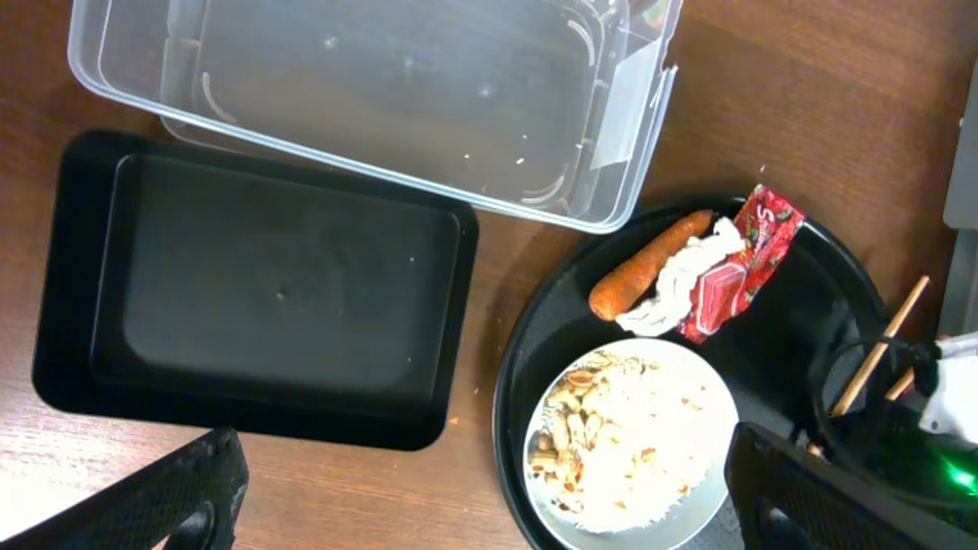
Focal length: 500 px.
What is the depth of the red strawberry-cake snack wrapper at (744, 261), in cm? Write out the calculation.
True size ≈ 13.6 cm
Opposite edges: (697, 341), (783, 198)
Apparent size = √((783 − 697)² + (341 − 198)²) = 167 px
Depth = focal length × true size ÷ apparent size = 500 × 13.6 ÷ 167 = 40.7 cm
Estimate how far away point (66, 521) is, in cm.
6.1
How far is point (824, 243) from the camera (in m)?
0.42
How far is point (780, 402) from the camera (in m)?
0.44
